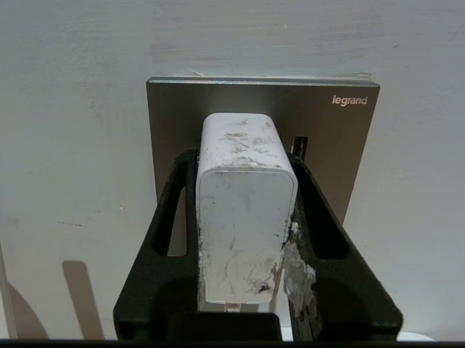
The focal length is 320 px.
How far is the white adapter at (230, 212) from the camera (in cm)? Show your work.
True span ≈ 3.1 cm
Endpoints: (196, 212), (293, 212)
Span in pixels = 293 - 196 = 97 px
Depth = focal length * true span / span in pixels = 320 * 3.1 / 97 = 10.2 cm
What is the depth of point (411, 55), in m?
0.117
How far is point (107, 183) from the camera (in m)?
0.151
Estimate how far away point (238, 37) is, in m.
0.116
